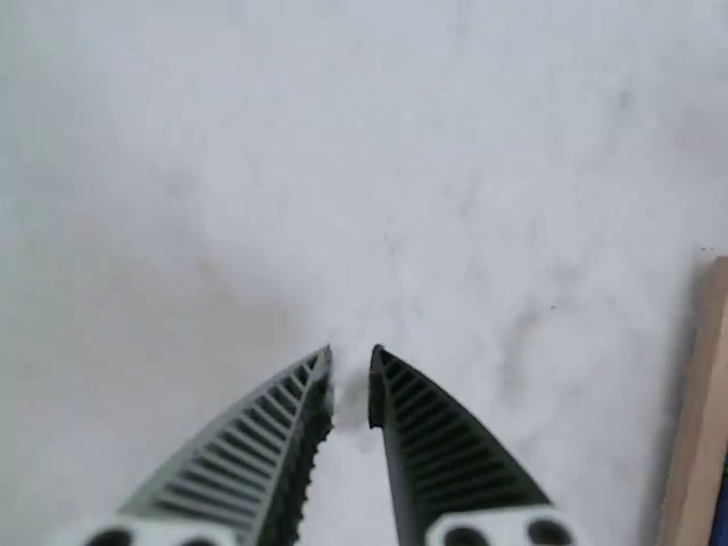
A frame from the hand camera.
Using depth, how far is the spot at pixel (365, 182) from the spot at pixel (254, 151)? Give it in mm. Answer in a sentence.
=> From the spot at pixel (365, 182) to the spot at pixel (254, 151) it is 33 millimeters.
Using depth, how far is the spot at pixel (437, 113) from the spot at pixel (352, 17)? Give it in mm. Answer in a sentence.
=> From the spot at pixel (437, 113) to the spot at pixel (352, 17) it is 36 millimeters.
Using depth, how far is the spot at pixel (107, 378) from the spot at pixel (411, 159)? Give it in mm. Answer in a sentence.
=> From the spot at pixel (107, 378) to the spot at pixel (411, 159) it is 110 millimeters.
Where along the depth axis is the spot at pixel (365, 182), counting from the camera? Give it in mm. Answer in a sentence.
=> The distance from the camera to the spot at pixel (365, 182) comes out to 149 millimeters.
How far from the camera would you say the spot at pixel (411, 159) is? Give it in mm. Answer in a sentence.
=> Looking through the camera, the spot at pixel (411, 159) is about 148 millimeters away.
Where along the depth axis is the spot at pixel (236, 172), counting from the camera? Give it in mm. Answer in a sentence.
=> The camera is separated from the spot at pixel (236, 172) by 149 millimeters.
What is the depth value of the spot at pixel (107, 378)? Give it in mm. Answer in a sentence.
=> Along the camera's viewing axis, the spot at pixel (107, 378) is 153 millimeters out.
